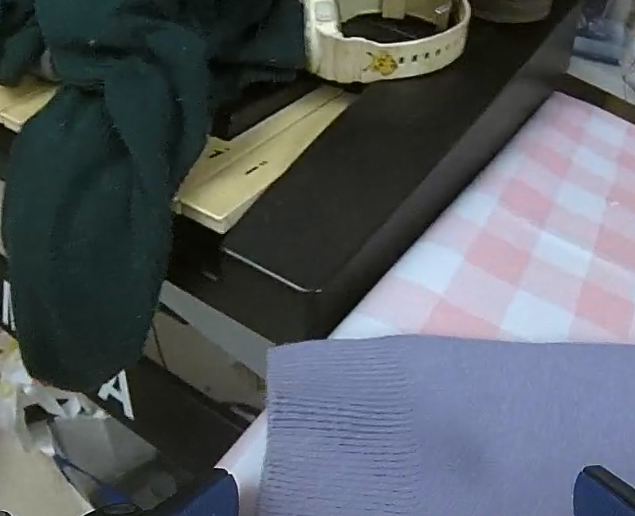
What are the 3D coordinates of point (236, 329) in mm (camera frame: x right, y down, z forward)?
(-33, 29, 241)

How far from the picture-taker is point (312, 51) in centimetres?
27.5

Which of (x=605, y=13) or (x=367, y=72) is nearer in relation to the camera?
(x=367, y=72)

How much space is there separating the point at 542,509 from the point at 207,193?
6.69 inches

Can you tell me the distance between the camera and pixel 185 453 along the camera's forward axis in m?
0.627

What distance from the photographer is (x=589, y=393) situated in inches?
7.67

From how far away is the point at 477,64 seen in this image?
0.297 meters

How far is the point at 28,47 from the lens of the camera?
10.77 inches

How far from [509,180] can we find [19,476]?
94.0 centimetres

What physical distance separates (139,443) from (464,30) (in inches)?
24.16

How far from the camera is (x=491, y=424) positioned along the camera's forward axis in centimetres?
18.2

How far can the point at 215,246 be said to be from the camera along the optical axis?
23.0 centimetres

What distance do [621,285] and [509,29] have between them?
0.169 m

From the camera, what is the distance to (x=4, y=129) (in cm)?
29.1

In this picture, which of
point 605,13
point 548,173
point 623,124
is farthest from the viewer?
point 605,13

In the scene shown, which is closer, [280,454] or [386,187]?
[280,454]

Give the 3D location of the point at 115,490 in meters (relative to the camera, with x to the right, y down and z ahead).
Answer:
(-0.265, 0.282, 0.686)

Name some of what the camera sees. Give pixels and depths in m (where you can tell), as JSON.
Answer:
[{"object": "black keyboard", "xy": [374, 163], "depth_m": 0.252}, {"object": "lilac sleeve", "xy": [565, 420], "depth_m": 0.185}, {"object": "white watch", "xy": [384, 31]}, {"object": "pink checked bed", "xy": [628, 229], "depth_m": 0.278}]
